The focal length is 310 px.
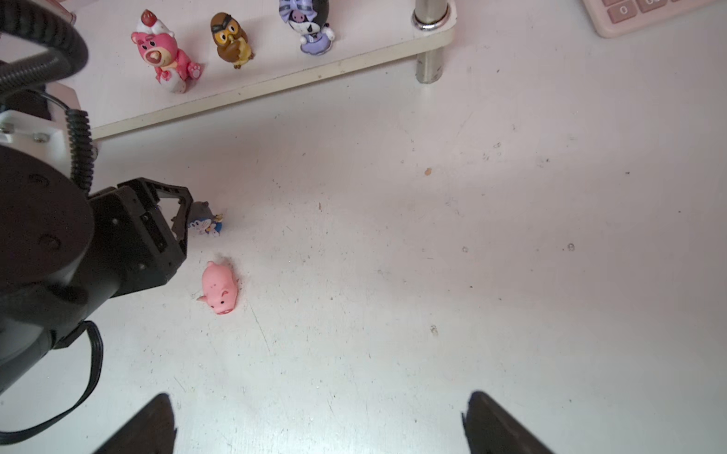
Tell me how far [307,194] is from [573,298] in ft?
0.814

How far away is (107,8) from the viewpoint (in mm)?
378

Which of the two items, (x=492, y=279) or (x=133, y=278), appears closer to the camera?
(x=133, y=278)

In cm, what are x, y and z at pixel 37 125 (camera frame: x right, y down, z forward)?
(-15.8, -4.6, 13.0)

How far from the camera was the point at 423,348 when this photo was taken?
0.276 m

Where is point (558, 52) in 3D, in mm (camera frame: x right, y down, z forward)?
(183, -156, 334)

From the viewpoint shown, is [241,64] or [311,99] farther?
[311,99]

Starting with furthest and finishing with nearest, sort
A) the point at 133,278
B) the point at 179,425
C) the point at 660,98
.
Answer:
the point at 660,98, the point at 179,425, the point at 133,278

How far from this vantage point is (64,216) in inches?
4.09

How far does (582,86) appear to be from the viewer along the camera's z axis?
12.64 inches

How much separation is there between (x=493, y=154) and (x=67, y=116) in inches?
12.53

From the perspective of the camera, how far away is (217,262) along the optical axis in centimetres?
32.6

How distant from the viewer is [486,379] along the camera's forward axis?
0.865 feet

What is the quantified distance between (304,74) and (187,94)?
13.2 centimetres

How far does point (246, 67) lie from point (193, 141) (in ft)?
0.430

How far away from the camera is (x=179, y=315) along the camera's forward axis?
1.033 ft

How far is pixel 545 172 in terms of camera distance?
0.997ft

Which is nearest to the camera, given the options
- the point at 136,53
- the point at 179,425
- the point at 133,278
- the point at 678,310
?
the point at 133,278

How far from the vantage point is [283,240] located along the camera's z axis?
0.322m

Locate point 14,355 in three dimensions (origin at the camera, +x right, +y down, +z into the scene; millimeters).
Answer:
(-149, 51, 111)

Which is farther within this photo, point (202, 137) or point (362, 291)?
point (202, 137)

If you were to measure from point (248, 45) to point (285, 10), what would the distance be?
72 millimetres

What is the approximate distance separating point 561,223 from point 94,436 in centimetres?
49.8
